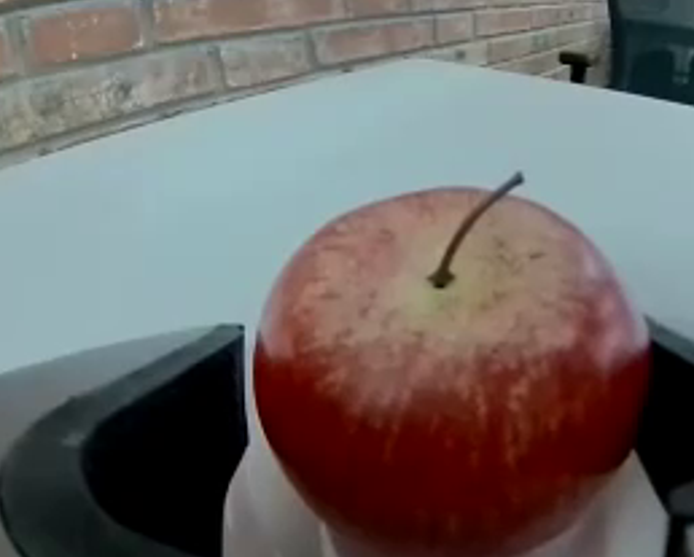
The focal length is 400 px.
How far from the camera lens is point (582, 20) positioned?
890 mm

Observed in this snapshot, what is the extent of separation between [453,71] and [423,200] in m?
0.452

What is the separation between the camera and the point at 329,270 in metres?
0.086

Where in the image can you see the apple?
[450,372]

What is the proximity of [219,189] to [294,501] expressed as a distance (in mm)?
200

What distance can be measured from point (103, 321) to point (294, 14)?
38.2 centimetres

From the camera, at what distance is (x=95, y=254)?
219 mm

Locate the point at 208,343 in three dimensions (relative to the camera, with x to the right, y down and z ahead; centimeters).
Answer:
(-3.4, 1.6, 10.4)

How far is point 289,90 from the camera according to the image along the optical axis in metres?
0.433

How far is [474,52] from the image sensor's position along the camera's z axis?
0.633 meters

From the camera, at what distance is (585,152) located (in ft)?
0.817

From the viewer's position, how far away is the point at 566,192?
8.45 inches

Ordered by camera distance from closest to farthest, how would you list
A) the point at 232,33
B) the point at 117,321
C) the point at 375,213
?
the point at 375,213 < the point at 117,321 < the point at 232,33

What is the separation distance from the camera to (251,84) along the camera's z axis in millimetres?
415

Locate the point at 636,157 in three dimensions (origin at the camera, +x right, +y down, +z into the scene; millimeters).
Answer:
(205, -76, 234)

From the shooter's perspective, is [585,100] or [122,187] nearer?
[122,187]

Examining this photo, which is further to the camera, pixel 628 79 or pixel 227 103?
pixel 628 79

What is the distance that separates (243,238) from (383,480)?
17.2 centimetres
